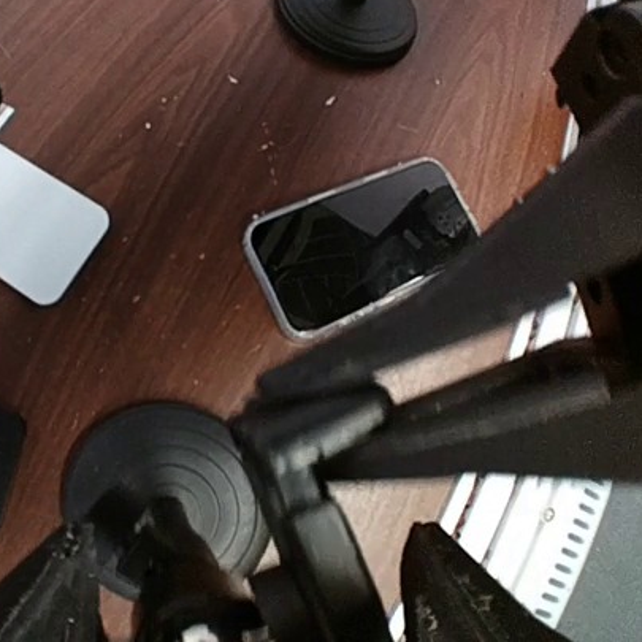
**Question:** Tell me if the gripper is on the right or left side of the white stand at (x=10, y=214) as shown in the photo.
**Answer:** right

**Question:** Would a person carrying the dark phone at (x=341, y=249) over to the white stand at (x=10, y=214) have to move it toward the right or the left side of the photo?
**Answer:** left

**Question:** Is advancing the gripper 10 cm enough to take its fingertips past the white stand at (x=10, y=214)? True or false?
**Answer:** false

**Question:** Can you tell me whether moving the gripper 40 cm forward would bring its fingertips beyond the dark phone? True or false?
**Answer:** true

